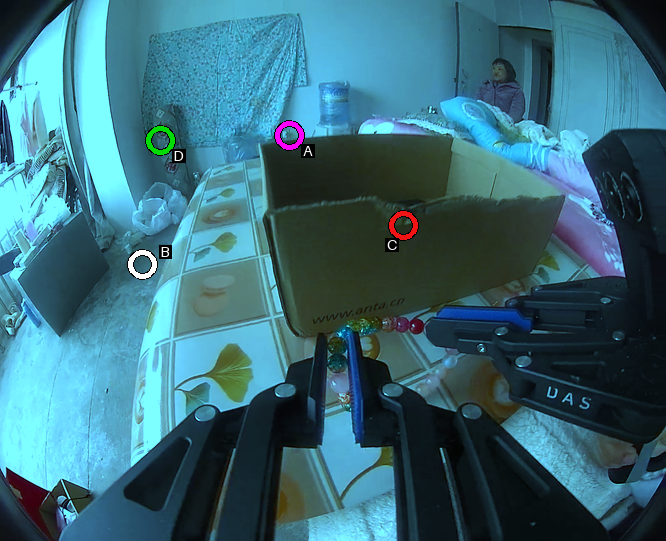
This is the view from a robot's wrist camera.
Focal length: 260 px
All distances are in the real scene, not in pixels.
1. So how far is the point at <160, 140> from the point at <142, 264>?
about 38.6 in
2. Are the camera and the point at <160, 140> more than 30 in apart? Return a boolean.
true
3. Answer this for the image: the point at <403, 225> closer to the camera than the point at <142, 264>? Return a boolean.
true
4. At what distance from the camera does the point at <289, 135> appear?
about 73.4 in
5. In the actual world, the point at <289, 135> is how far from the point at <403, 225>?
about 83.1 in
